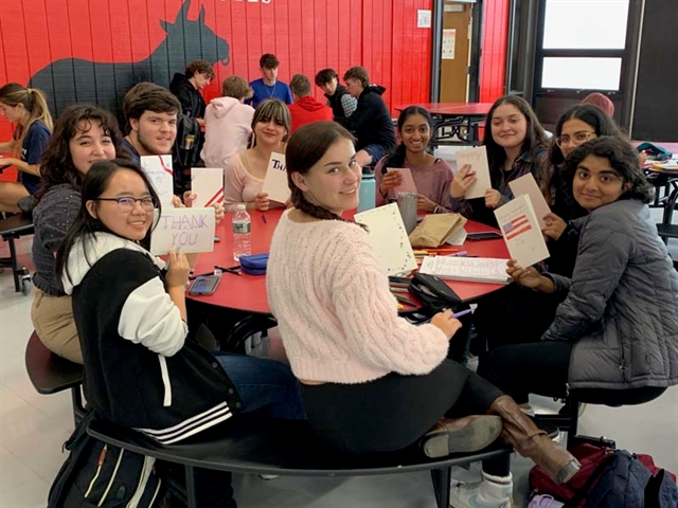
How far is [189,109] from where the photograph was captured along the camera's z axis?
21.7 feet

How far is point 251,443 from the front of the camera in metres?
1.80

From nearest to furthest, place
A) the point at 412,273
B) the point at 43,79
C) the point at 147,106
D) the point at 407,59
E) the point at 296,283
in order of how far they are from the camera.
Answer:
the point at 296,283
the point at 412,273
the point at 147,106
the point at 43,79
the point at 407,59

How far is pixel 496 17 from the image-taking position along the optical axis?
11.0 meters

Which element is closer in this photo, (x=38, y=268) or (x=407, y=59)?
(x=38, y=268)

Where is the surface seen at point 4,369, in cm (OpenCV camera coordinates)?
(-166, 58, 328)

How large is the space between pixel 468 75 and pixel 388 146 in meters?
6.22

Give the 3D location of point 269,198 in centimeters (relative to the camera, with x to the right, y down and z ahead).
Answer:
(-33, -27, 316)

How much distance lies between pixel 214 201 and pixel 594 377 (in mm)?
1666

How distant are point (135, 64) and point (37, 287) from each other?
5023 mm

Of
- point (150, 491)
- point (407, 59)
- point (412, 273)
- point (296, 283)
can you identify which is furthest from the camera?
point (407, 59)

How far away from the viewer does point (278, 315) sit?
5.48ft

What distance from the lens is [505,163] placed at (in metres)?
3.14

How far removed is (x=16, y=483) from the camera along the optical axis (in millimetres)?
2381

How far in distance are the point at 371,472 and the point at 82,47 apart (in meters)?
5.85

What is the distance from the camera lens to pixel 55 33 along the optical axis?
6.10 meters

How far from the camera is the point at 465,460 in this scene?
1.74m

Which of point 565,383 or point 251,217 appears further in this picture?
point 251,217

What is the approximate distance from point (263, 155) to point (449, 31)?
27.4 feet

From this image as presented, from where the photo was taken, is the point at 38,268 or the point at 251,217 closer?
the point at 38,268

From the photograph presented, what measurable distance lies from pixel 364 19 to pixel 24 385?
713cm

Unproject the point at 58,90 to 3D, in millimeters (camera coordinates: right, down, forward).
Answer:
(-2633, -1538, 6211)

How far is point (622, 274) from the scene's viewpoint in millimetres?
2033
